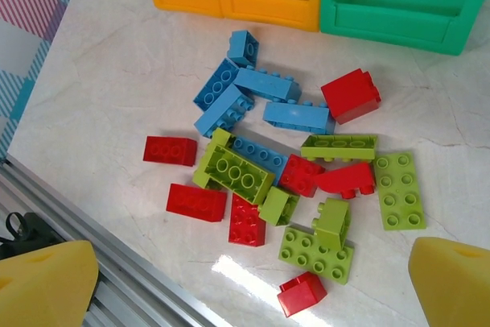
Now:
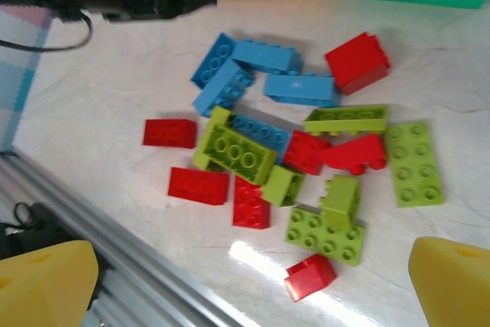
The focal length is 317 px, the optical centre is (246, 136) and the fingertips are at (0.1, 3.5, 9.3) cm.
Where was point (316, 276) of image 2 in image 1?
[307, 293]
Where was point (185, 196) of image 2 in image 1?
[183, 211]
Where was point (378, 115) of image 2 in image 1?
[369, 145]
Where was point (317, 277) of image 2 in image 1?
[308, 294]
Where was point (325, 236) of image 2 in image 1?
[317, 255]
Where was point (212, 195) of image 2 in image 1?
[210, 212]
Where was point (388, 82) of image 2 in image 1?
[377, 114]
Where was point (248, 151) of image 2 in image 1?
[247, 172]
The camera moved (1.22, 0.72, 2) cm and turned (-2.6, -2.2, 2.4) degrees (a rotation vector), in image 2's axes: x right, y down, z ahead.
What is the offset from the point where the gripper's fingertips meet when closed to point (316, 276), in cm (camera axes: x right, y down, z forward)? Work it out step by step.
In image 1: (307, 293)
Lens distortion: small
Without the rotation = (307, 293) rotated by (2.6, 2.2, -2.4) degrees = (324, 274)
Disparity in x = 324 - 316 = 8 px, too small to triangulate
Depth by eye ~ 24.2 cm
Right of the camera = (x - centre x) * depth / focal length = (316 - 246) * 24.2 / 317 = 5.3 cm
Down from the camera = (y - centre y) * depth / focal length = (276 - 136) * 24.2 / 317 = 10.7 cm
From the fingertips = (right, down, depth) - fingertips = (5.3, 10.7, 24.2) - (0.1, 3.5, 9.3) = (5.2, 7.2, 14.9) cm
Between the fingers? no
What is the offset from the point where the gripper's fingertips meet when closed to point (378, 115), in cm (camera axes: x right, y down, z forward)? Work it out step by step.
In image 1: (369, 145)
Lens distortion: small
Without the rotation = (369, 145) rotated by (2.6, 2.2, -2.4) degrees = (383, 125)
Disparity in y = 125 - 115 = 10 px
Pixels from centre = 125 - 136 = -11 px
Depth = (focal length * move down - pixels from centre * move ahead) / disparity = (317 * 0.72 - (-11) * 2) / 10 = (228.24 - (-22)) / 10 = 250.24 / 10 = 25.0 cm
Right of the camera = (x - centre x) * depth / focal length = (378 - 246) * 25.0 / 317 = 10.4 cm
Down from the camera = (y - centre y) * depth / focal length = (115 - 136) * 25.0 / 317 = -1.7 cm
From the fingertips = (right, down, depth) - fingertips = (10.4, -1.7, 25.0) - (0.1, 3.5, 9.3) = (10.3, -5.2, 15.7) cm
Between the fingers? no
